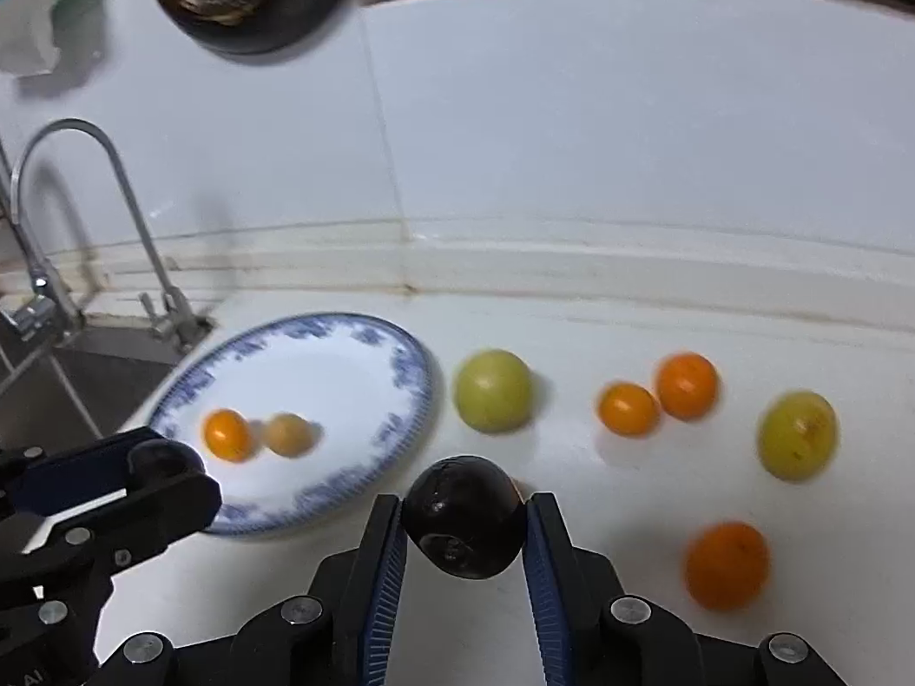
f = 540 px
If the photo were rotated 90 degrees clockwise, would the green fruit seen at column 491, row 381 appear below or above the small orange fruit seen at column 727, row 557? above
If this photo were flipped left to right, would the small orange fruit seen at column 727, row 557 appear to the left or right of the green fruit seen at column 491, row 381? left
